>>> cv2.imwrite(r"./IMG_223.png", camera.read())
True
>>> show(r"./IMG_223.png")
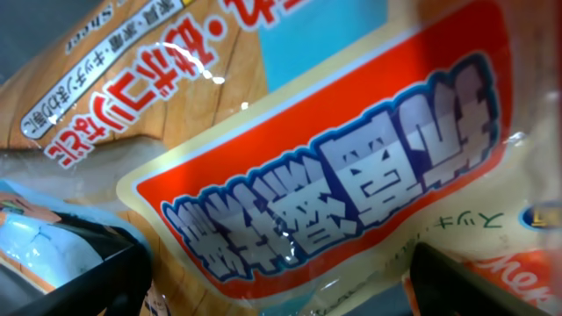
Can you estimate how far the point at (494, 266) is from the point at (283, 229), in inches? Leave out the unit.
2.7
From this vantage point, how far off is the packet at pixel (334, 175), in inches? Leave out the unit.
2.6
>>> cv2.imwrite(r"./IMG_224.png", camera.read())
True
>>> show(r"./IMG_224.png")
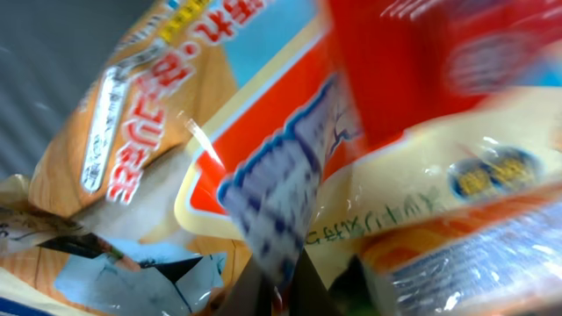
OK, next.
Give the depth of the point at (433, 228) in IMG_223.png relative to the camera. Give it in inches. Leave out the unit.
3.2
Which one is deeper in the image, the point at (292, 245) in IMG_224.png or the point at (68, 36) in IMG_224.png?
point at (68, 36) in IMG_224.png
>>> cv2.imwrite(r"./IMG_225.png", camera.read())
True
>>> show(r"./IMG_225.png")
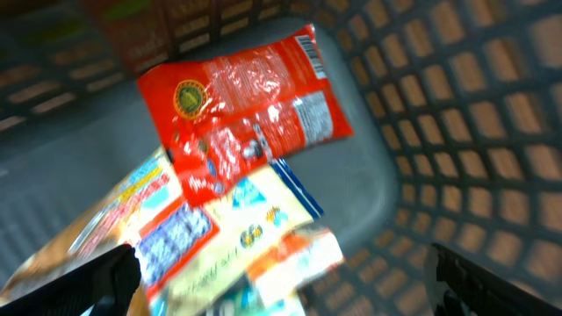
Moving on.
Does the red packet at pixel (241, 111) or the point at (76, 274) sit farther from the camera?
red packet at pixel (241, 111)
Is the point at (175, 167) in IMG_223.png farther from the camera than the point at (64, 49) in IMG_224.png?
nope
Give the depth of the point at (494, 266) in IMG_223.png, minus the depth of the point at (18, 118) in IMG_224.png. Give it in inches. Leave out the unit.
-1.2
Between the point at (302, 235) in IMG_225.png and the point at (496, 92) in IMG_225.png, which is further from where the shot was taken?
point at (302, 235) in IMG_225.png
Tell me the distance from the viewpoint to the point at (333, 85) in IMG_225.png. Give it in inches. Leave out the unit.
11.1
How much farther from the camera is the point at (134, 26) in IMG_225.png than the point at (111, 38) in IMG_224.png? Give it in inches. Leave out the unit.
2.4
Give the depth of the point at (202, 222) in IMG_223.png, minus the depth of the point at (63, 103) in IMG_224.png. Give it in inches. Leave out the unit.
-1.8
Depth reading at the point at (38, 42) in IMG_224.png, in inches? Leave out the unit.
4.2
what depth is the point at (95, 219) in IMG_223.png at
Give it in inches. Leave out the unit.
3.1
